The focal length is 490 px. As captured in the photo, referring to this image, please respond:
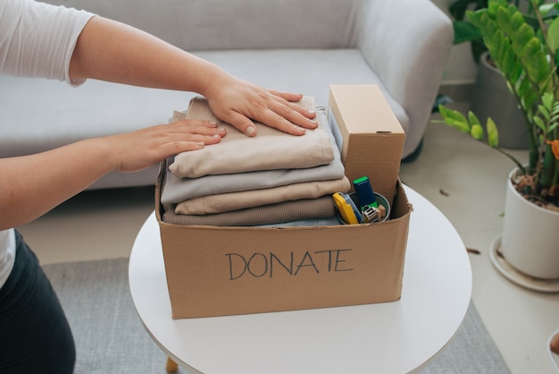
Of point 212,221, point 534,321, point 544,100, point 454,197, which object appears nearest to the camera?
point 212,221

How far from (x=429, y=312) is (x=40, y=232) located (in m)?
1.31

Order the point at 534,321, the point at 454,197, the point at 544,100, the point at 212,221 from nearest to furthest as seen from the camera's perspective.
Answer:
the point at 212,221 < the point at 544,100 < the point at 534,321 < the point at 454,197

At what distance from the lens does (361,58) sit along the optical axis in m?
1.84

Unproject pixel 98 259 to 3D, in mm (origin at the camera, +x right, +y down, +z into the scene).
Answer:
(-554, 220, 1511)

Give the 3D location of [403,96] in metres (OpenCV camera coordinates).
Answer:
(0.39, -0.29, 1.55)

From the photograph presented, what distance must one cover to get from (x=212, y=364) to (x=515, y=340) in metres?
0.93

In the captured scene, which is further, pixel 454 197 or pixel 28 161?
pixel 454 197

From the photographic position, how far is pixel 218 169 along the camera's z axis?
27.5 inches

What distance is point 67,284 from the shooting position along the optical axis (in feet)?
4.69

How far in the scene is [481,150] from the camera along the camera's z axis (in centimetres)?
204

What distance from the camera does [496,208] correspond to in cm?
173

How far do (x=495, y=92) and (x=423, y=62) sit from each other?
67 cm

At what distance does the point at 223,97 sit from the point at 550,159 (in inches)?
36.6

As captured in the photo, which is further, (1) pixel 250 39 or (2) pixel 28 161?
(1) pixel 250 39

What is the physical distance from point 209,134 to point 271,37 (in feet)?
4.03

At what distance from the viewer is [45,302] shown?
102 centimetres

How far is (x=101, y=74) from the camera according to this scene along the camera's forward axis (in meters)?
0.90

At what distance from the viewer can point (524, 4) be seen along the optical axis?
2.09 metres

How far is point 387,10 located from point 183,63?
3.38ft

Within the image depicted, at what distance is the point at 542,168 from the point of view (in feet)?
4.42

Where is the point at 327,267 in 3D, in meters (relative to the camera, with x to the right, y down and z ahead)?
(0.07, 0.12, 0.72)

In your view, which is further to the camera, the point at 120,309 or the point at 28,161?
the point at 120,309
